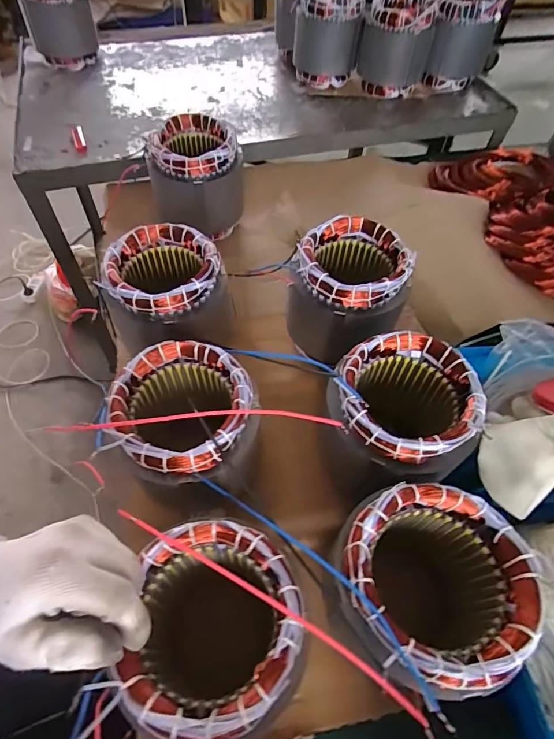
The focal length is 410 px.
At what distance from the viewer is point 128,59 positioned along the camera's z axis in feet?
3.811

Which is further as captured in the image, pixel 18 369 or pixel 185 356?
pixel 18 369

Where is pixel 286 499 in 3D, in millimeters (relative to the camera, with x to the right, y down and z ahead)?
(10, 155, 485)

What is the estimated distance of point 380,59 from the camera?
104.6 cm

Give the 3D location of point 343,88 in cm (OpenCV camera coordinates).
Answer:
(17.2, -73.1, 110.6)

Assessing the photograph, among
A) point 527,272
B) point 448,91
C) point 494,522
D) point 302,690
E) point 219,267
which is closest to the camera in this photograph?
point 494,522

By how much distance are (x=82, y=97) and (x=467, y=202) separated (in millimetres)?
929

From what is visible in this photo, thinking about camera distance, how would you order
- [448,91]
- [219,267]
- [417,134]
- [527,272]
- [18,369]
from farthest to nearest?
[18,369] → [448,91] → [417,134] → [527,272] → [219,267]

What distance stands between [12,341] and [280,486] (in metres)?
1.619

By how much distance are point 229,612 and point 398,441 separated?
0.842 ft

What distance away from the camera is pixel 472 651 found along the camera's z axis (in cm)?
30.5

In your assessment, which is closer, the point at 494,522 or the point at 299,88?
the point at 494,522

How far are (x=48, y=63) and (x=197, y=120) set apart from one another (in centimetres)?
66.9

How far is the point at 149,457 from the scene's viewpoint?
1.189ft

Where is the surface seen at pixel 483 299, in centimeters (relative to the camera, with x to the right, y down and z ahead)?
(35.8, -12.0, 73.2)

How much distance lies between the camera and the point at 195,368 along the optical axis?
1.503ft

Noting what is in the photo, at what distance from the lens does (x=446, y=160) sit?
0.987 metres

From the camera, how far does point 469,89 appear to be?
3.681ft

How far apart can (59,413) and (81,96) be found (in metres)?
0.986

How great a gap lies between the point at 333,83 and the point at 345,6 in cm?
15.0

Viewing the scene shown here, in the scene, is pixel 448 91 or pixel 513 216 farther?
pixel 448 91

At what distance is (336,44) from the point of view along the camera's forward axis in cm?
105.4

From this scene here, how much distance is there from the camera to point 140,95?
1.051 metres
